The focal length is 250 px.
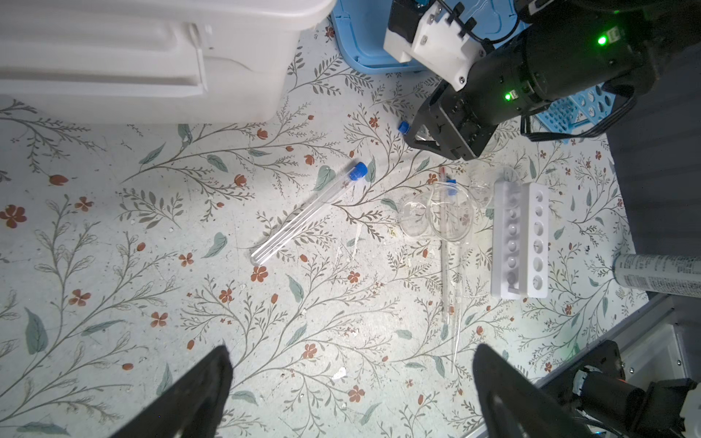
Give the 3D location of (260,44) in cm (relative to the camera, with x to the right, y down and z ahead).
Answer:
(-5.3, -9.5, 14.3)

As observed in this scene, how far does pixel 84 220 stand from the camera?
216mm

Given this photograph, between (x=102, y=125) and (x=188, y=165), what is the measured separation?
0.075 m

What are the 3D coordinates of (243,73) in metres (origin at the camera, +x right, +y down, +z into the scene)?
(-0.074, -0.094, 0.169)

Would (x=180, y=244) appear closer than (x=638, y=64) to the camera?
No

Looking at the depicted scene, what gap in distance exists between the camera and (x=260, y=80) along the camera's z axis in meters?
0.183

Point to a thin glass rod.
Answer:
[457,333]

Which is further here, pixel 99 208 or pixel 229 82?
pixel 99 208

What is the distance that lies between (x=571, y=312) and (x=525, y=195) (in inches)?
8.95

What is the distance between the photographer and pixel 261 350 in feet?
0.832

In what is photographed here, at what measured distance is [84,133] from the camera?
0.220 meters

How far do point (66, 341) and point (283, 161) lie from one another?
236mm

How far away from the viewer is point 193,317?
23.7 centimetres

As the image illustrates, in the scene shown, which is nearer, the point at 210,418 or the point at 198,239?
the point at 210,418

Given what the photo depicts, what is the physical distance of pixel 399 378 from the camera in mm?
299

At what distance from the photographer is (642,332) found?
1.480 feet

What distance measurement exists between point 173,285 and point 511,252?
404 mm

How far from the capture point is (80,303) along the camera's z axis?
211 millimetres
